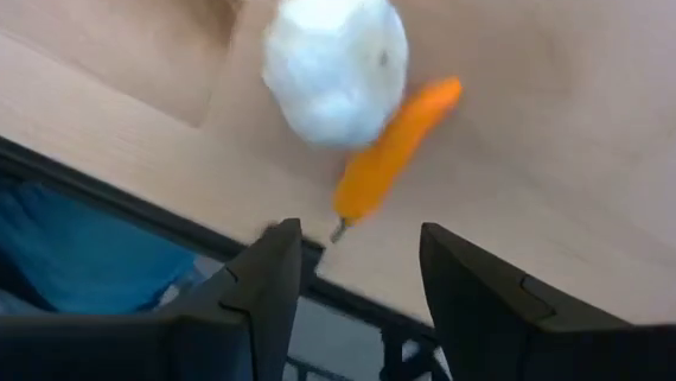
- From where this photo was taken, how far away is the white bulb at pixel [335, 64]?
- 0.079 meters.
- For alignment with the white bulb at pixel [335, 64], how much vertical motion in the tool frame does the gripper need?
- 0.048 meters up.
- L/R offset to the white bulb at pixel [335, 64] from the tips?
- 0.009 meters to the left.
